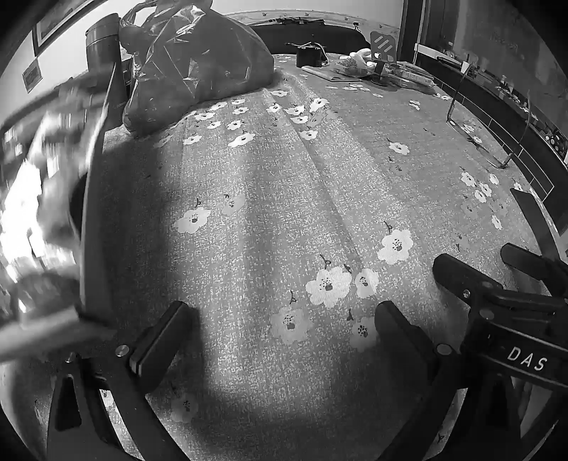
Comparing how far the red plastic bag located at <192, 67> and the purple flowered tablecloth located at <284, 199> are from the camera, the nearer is the purple flowered tablecloth.
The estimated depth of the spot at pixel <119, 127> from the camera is 255 mm.
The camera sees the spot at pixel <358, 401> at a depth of 82 mm.
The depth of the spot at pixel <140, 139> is 223 mm.
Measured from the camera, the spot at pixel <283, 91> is 271 mm away.
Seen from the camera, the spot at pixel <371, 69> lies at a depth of 328 mm.
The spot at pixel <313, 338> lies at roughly 103 mm from the camera.
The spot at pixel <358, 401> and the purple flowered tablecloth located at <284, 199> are 138 mm apart.
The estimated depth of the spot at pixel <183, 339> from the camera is 96 mm.
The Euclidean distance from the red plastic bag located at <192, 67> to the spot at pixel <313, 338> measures 323 mm.
